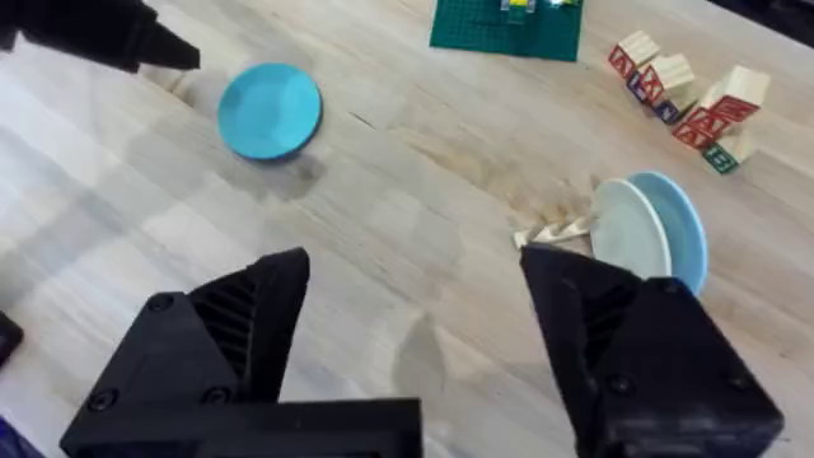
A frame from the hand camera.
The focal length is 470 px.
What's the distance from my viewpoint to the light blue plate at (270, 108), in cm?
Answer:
51.2 cm
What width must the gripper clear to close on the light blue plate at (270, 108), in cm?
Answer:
11.5 cm
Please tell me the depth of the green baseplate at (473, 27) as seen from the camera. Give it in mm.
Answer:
517 mm
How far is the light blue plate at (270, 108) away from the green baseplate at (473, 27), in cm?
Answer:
24.2 cm
